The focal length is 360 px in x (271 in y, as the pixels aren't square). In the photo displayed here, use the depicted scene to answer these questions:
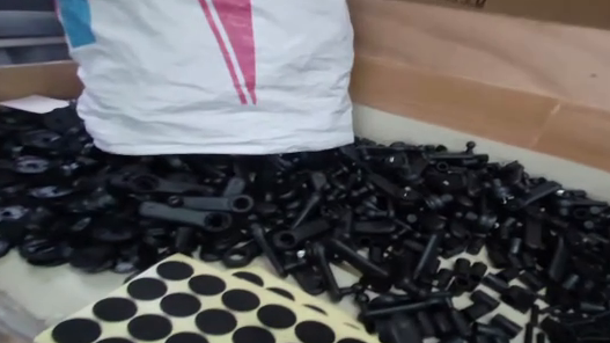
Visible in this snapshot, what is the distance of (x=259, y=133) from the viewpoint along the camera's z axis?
19.74 inches

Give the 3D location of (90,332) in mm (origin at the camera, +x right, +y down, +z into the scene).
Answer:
(-175, 179, 345)

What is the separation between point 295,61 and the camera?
0.481 meters

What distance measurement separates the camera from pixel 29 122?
0.589 m

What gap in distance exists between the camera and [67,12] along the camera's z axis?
0.485 meters

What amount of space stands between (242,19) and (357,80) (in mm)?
284

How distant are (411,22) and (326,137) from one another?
10.69 inches

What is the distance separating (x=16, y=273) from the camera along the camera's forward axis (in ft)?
1.399

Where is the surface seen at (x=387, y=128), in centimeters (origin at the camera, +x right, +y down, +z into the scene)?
(16.4, -11.3, 68.6)

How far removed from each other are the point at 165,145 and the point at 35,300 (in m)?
0.241

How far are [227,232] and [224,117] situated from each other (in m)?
0.188

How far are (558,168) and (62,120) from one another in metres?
0.756

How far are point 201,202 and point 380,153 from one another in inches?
11.25

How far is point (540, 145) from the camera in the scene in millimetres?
528

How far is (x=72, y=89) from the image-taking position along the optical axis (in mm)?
611

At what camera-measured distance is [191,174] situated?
52.3 cm

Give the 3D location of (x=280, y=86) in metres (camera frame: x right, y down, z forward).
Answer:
(-0.028, -0.150, 0.493)

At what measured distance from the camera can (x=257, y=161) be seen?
592 millimetres
